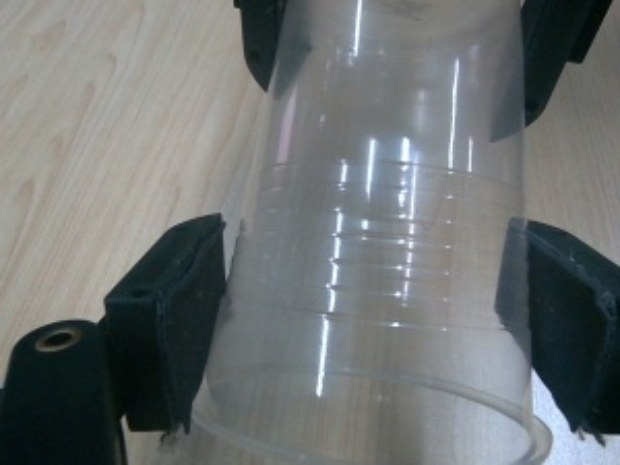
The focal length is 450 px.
Pixel (34, 104): less than 0.2 meters from camera? Answer yes or no.
No.

Give me the depth of pixel (85, 335).
0.067 meters.

Guess how far pixel (311, 339) is from the lens.
0.075 meters.

Where along the depth axis is pixel (352, 34), counting from the camera?
0.093 meters.

Distance of pixel (156, 441) from the lens?
0.169 meters.

